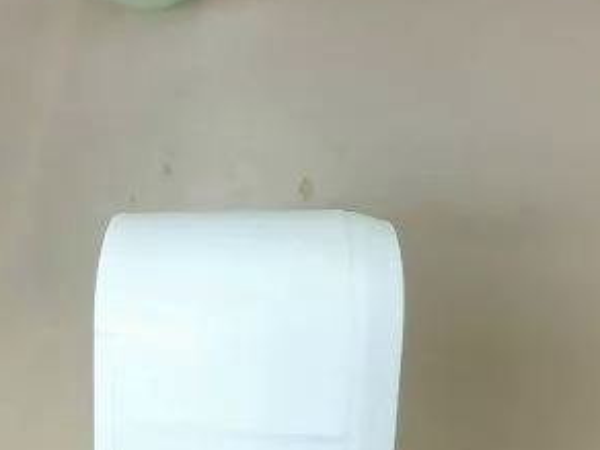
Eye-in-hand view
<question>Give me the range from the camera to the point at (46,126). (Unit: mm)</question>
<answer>359 mm.</answer>
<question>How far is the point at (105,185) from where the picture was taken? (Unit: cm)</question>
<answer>35.9 cm.</answer>
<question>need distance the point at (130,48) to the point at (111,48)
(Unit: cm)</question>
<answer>1.0 cm.</answer>
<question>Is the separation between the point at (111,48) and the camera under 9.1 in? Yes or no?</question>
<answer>No.</answer>
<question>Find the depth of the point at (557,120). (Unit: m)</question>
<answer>0.337 m.</answer>
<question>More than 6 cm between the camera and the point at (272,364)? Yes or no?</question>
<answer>Yes.</answer>
